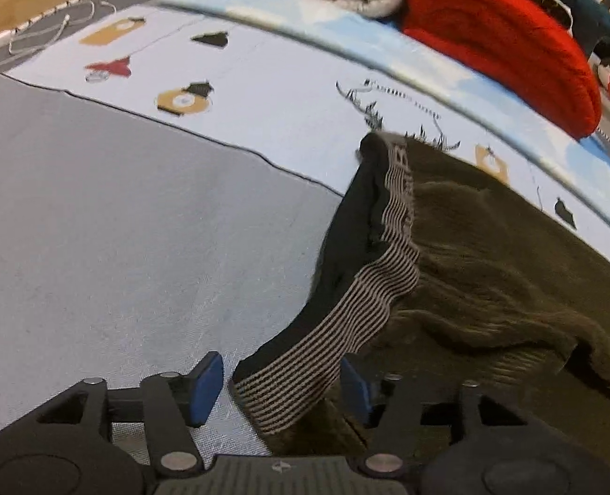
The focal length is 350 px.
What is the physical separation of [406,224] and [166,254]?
187mm

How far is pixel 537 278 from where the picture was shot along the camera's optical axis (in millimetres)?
304

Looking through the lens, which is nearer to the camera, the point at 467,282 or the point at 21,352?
the point at 21,352

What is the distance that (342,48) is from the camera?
1.683ft

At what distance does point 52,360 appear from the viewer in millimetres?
166

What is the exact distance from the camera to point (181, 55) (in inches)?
15.64

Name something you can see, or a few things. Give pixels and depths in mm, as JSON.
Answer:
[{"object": "printed pale-blue sheet", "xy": [269, 80], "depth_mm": 403}, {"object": "striped waistband", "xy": [391, 262], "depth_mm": 238}]

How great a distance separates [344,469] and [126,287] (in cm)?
19.9

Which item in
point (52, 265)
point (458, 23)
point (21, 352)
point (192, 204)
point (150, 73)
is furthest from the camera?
point (458, 23)

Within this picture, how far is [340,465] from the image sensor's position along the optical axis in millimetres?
58

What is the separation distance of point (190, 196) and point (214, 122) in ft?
0.343

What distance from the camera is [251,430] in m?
0.180

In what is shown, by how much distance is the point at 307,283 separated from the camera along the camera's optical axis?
0.822ft

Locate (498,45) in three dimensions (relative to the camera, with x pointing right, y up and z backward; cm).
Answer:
(44.4, 46.6, -60.6)

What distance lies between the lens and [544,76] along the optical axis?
603mm

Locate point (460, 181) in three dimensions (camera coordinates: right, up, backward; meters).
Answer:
(0.168, 0.073, -0.347)

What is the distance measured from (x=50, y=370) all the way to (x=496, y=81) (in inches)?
36.87

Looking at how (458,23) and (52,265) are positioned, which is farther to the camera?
(458,23)
